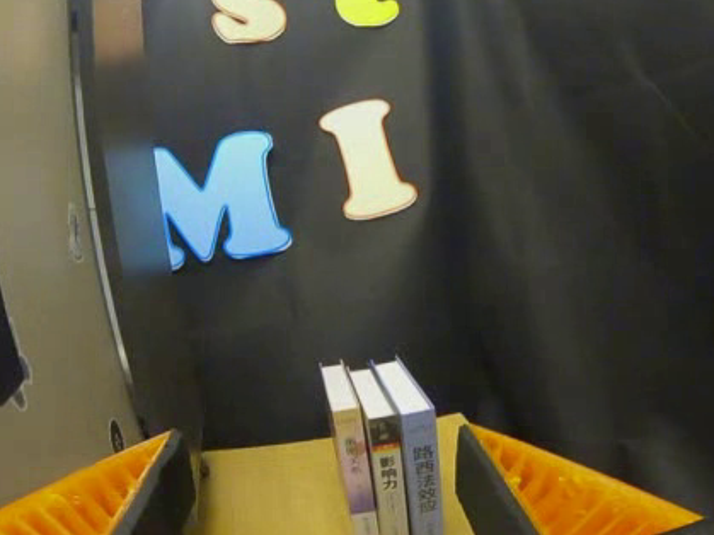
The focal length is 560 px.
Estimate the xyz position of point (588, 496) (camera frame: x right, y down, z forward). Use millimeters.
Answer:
(52, 60, 106)

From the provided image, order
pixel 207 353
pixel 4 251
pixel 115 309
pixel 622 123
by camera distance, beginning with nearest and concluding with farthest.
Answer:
pixel 4 251
pixel 115 309
pixel 622 123
pixel 207 353

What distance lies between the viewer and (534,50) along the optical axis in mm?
928

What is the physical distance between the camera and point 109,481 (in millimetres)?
118

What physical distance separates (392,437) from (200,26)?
40.01 inches

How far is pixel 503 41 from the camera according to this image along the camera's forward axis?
100.1 centimetres

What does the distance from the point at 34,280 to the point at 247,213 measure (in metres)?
0.785

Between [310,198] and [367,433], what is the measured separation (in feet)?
2.139

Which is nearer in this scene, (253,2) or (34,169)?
(34,169)

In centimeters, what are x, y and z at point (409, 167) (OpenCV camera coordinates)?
(11.1, -23.1, 110.5)

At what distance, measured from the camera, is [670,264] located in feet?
2.288

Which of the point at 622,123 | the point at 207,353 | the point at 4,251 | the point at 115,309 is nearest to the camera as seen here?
the point at 4,251

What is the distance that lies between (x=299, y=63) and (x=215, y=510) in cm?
99.0

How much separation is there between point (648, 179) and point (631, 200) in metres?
0.051

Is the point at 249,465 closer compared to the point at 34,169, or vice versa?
the point at 34,169

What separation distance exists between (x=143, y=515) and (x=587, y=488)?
100 mm

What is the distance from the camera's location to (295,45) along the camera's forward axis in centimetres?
109.4

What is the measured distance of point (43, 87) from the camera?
1.038ft

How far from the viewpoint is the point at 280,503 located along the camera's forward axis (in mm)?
735

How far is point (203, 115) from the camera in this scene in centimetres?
104.6

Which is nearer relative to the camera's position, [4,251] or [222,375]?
[4,251]

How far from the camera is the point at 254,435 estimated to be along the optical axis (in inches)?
41.52

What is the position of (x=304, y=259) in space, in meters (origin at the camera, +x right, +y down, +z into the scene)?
(-0.104, -0.016, 1.075)
